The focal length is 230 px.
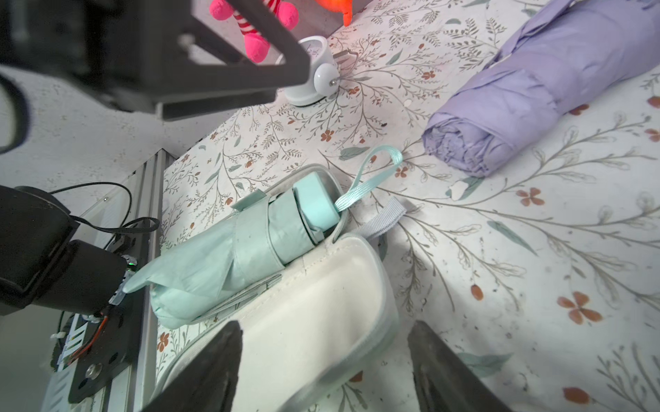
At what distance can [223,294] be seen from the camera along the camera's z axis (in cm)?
17.8

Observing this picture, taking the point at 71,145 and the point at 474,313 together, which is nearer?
the point at 474,313

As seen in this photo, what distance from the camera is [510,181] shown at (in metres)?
0.162

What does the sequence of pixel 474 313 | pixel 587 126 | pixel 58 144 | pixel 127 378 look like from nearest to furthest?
pixel 474 313 → pixel 587 126 → pixel 127 378 → pixel 58 144

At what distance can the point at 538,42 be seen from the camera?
15.6cm

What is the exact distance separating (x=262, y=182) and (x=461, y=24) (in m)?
0.300

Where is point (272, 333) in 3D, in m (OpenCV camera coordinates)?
(-0.040, 0.083, 0.164)

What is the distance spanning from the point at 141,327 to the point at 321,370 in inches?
8.20

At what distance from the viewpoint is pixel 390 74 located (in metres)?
0.290

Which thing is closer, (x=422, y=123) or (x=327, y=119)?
(x=422, y=123)

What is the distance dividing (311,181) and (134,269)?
258mm

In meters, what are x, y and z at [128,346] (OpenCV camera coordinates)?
(-0.189, 0.122, 0.216)

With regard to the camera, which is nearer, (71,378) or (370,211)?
(370,211)

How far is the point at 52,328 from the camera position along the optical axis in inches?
11.91

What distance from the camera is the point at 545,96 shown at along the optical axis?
0.142 m

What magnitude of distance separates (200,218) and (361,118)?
9.10 inches

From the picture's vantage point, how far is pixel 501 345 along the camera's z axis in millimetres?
122

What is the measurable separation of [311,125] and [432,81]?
0.146 meters

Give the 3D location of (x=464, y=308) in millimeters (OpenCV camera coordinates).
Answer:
(77, 55, 136)

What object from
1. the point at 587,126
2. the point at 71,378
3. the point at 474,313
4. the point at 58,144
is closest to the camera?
the point at 474,313

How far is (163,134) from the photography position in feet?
1.604

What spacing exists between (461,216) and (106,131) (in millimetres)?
610

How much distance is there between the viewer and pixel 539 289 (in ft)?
0.418
